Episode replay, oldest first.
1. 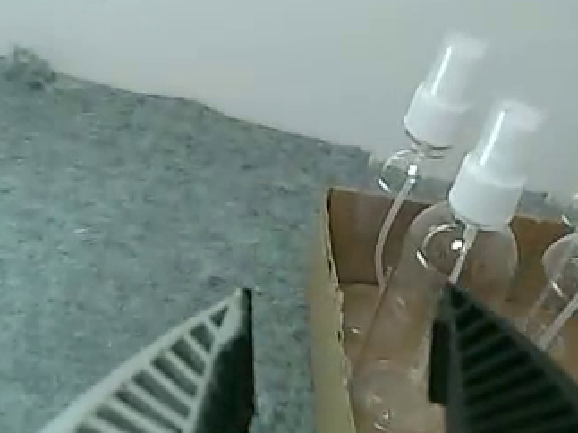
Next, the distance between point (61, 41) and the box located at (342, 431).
About 0.339m.

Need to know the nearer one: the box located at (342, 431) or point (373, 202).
The box located at (342, 431).

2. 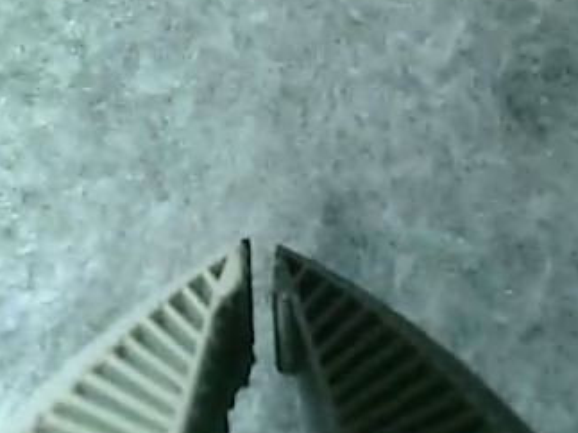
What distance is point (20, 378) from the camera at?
About 0.156m.

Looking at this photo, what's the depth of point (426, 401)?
About 0.098m.

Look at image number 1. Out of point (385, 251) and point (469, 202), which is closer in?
Point (469, 202).

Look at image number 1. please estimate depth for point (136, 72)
About 0.515m.

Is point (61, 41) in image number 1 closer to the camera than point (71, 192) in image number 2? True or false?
False.

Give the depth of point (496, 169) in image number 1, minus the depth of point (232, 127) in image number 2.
0.098m.

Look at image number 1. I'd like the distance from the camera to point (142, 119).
About 0.492m.

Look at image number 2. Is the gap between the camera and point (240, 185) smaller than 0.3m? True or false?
True.

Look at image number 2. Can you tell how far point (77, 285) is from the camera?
About 0.161m.

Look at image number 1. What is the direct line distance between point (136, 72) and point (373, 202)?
About 0.218m.

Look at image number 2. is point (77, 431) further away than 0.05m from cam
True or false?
True.

